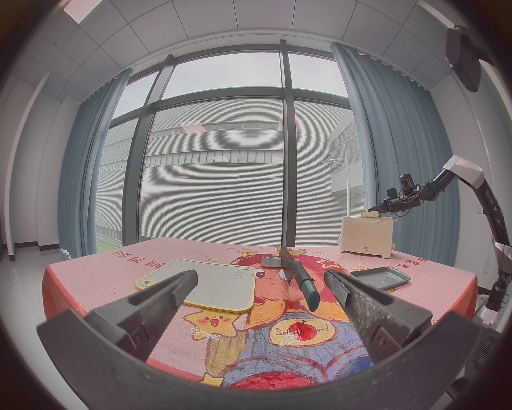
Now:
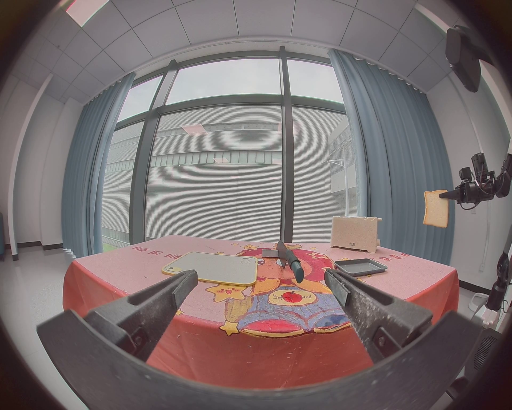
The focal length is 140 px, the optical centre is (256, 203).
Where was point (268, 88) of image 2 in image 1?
[268, 81]
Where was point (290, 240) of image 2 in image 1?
[293, 244]
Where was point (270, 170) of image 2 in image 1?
[270, 169]
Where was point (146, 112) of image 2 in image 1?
[140, 108]
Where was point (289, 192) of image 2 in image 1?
[291, 192]
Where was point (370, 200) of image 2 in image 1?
[379, 199]
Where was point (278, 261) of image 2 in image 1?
[282, 272]
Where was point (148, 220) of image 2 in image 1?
[142, 221]
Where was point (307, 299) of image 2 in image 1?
[324, 333]
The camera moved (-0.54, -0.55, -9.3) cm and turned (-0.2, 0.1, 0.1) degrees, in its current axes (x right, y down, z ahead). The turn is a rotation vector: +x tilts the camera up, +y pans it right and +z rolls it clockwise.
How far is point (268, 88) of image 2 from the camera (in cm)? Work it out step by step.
Match in image 1: (268, 81)
Lens distortion: too large to triangulate
Depth by eye: about 121.8 cm
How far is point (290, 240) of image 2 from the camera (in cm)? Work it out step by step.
Match in image 1: (293, 244)
Lens distortion: small
With the camera's turn undone = (293, 244) rotated by (0.2, -0.1, -0.1) degrees = (293, 243)
Parallax in x = 293 - 290 = 3 px, too small to triangulate
Depth by eye: about 100.4 cm
